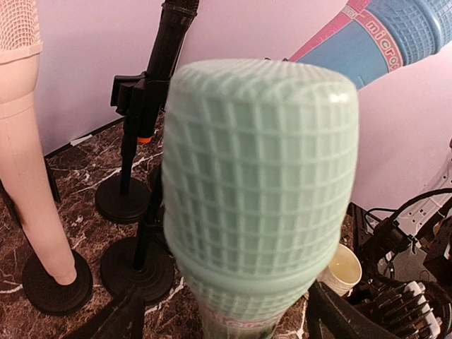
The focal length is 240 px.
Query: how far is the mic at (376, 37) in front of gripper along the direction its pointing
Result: approx. 4.3cm
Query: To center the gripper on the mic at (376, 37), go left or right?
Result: right
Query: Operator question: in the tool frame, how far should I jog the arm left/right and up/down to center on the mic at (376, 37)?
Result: right 7.2cm, then up 11.0cm
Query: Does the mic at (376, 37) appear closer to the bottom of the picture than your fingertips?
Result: no
